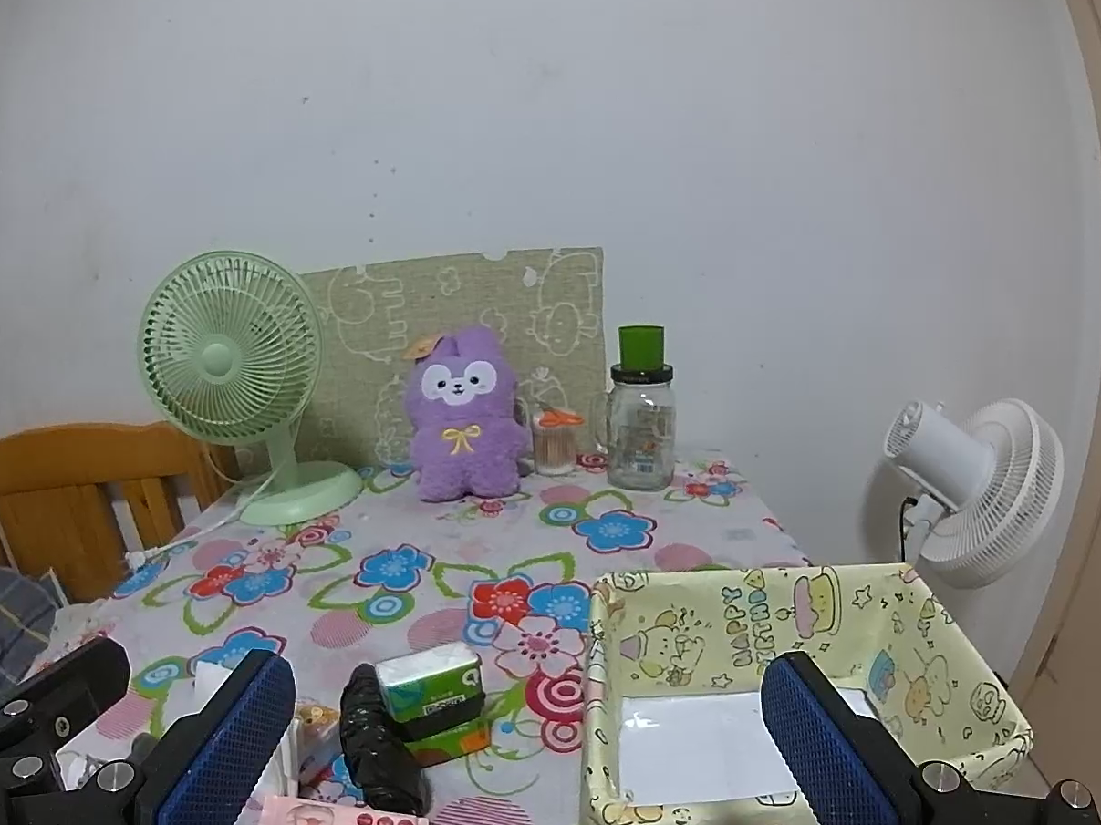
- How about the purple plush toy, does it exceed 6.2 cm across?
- yes
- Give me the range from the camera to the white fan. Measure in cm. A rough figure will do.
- 57 cm
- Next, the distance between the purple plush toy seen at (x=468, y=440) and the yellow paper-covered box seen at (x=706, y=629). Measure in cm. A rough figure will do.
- 40 cm
